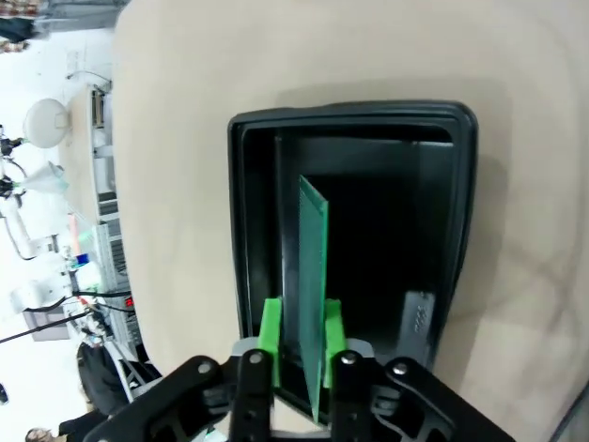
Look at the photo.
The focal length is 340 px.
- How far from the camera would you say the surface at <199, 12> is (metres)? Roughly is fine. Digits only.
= 0.25
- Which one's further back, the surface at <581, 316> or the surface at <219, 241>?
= surface at <219, 241>
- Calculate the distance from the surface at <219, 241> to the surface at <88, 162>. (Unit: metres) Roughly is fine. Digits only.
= 1.23
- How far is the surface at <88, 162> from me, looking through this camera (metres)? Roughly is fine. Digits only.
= 1.19
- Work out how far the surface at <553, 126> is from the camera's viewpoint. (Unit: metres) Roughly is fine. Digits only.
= 0.10
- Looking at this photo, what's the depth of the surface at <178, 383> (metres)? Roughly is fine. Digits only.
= 0.09
